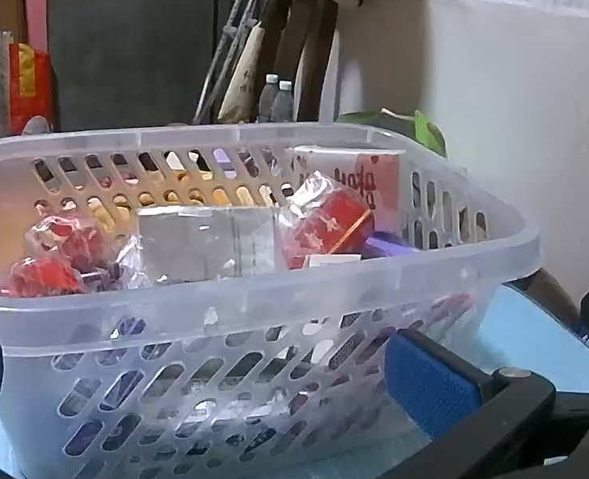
sensor-to-spot at (199, 449) distance = 0.26 metres.
depth of the spot at (556, 216) = 0.93 metres.
range to the spot at (144, 60) = 2.49 metres.
